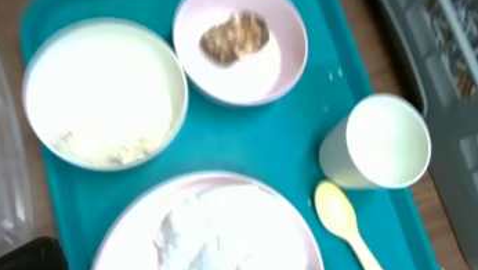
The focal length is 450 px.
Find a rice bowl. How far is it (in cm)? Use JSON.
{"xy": [104, 93], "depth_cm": 38.2}
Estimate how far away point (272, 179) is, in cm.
41.4
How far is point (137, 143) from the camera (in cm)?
37.0
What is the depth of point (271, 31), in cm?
43.8
